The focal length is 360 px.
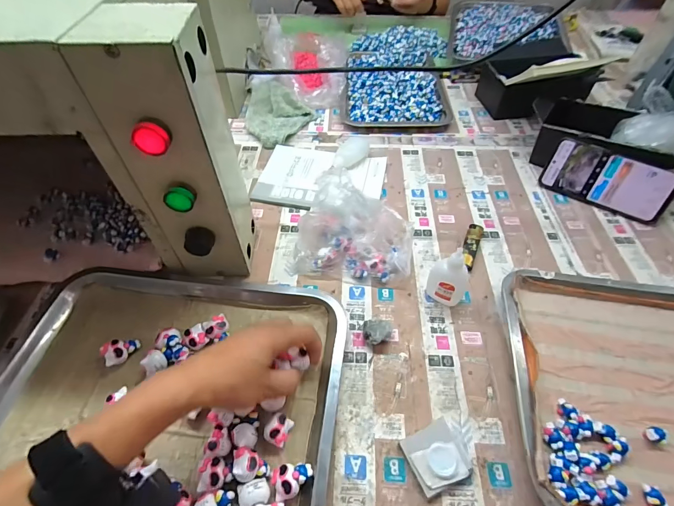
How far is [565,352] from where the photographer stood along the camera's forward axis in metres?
0.400

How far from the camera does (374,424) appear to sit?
35.5cm

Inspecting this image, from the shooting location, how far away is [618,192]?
51.6 centimetres

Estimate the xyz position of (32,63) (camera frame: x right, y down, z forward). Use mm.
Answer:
(-222, -138, 260)

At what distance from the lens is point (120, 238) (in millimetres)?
473

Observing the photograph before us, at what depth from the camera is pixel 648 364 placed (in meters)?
0.390

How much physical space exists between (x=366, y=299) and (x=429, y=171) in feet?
0.892

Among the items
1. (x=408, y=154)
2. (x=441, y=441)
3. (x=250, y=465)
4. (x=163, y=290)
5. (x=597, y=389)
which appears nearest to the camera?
(x=250, y=465)

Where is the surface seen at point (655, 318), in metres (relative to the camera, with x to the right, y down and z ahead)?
(0.378, 0.078, 0.423)

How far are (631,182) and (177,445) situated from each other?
658mm

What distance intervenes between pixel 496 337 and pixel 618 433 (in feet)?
0.438

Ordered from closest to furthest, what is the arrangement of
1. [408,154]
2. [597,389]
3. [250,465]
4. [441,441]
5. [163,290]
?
[250,465] < [441,441] < [597,389] < [163,290] < [408,154]

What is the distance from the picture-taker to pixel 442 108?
0.675 m

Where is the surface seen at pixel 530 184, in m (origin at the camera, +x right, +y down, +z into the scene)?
(0.311, -0.110, 0.571)

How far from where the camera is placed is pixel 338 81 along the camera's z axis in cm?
72.0

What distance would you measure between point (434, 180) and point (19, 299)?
0.590m

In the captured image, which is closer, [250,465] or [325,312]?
[250,465]

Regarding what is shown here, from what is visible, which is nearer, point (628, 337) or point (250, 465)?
point (250, 465)

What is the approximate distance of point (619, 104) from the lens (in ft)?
2.126

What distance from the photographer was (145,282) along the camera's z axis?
0.446 m

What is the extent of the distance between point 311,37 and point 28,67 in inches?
27.30

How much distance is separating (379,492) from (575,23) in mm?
1100

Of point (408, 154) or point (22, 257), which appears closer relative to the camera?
point (22, 257)
